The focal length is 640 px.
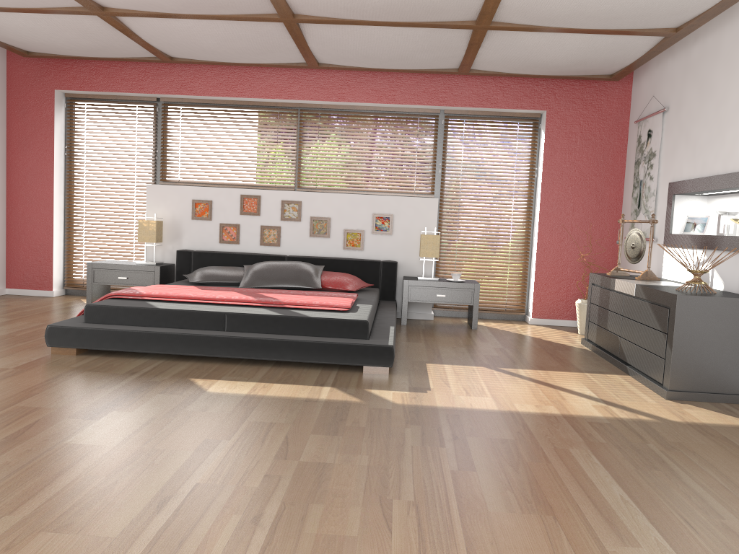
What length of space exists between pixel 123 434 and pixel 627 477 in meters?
2.02

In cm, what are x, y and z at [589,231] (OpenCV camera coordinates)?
(216, -45, 630)

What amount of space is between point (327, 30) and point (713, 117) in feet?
9.40

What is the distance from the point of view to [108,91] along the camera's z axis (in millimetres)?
6415

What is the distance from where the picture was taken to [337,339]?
401 centimetres

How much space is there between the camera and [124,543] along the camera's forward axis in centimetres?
178

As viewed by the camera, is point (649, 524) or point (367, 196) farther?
point (367, 196)

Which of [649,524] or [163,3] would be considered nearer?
[649,524]

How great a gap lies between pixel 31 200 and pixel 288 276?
9.93ft

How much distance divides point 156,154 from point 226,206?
1.03m

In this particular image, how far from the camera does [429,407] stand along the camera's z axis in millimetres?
3266

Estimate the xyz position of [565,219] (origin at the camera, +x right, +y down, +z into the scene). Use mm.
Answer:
(1928, -564, 6296)

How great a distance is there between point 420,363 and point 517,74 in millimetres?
3105

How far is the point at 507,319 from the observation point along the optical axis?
6614mm

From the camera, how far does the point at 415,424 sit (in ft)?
9.78

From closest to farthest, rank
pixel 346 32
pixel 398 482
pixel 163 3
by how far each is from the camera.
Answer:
pixel 398 482, pixel 163 3, pixel 346 32

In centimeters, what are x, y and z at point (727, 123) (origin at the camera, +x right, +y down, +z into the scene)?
(241, -103, 431)

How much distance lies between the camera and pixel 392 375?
155 inches

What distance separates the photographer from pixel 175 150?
660 cm

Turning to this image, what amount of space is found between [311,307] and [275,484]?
2.20m

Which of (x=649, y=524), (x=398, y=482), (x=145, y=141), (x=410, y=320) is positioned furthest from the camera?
(x=145, y=141)

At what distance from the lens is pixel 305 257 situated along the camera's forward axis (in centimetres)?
617

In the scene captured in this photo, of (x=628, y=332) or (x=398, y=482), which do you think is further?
(x=628, y=332)
